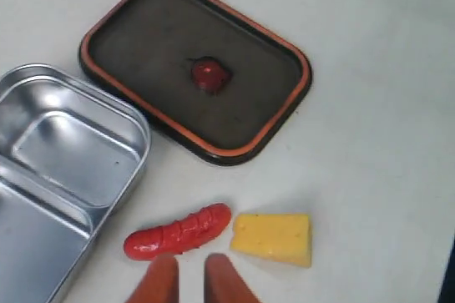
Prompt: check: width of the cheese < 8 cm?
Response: Yes

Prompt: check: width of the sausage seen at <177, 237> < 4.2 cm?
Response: Yes

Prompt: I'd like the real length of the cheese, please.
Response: 6.4 cm

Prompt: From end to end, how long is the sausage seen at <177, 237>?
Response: 9.3 cm

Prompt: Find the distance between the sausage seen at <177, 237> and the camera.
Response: 33.5 cm

